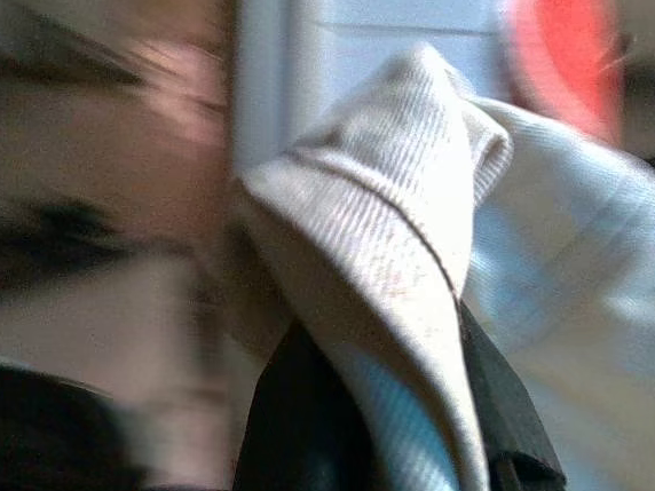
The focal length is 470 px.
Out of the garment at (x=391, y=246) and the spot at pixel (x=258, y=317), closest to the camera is the garment at (x=391, y=246).
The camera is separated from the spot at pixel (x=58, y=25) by 872 millimetres.
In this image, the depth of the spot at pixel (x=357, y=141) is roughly 77 millimetres.
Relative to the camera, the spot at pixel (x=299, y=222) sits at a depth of 63 millimetres.
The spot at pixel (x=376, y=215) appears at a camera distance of 62 millimetres.
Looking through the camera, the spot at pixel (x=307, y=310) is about 63 millimetres away.
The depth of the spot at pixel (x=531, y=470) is 61 millimetres.
